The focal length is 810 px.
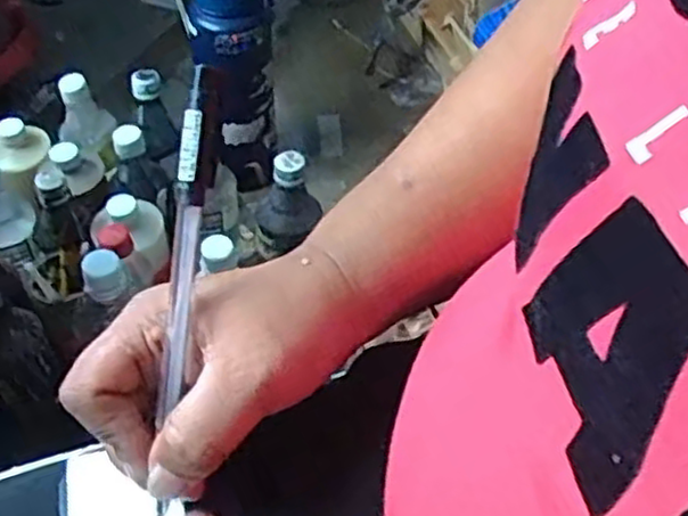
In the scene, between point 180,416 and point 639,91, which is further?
point 180,416

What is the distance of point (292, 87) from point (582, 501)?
1.01m

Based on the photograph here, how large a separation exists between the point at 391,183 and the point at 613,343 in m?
0.16

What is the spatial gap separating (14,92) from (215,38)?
0.43m

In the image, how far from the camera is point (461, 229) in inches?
12.46

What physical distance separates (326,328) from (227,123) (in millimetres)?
653

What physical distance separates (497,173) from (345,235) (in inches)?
2.43

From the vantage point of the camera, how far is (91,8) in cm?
126.5

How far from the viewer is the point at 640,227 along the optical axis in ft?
0.54

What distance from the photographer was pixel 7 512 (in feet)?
1.03

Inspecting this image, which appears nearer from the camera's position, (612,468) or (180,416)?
(612,468)

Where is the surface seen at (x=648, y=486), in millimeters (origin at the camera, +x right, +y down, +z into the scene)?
(57, 43, 159)

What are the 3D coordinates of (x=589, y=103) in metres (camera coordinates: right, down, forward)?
(0.054, -0.035, 0.189)

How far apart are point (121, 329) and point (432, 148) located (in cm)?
14.1

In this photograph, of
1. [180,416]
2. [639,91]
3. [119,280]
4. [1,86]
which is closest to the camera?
[639,91]

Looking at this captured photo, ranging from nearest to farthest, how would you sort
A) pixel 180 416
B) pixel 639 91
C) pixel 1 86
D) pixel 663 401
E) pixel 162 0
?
pixel 663 401, pixel 639 91, pixel 180 416, pixel 1 86, pixel 162 0

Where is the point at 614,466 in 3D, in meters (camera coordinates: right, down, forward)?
(0.053, 0.042, 0.168)

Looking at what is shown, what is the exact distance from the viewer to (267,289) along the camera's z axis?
29.2cm

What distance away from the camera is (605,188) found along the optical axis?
0.575 ft

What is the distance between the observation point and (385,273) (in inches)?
12.15

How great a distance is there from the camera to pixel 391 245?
0.31 metres

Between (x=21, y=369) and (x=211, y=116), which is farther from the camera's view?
(x=211, y=116)

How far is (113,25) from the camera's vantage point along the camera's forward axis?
4.124ft
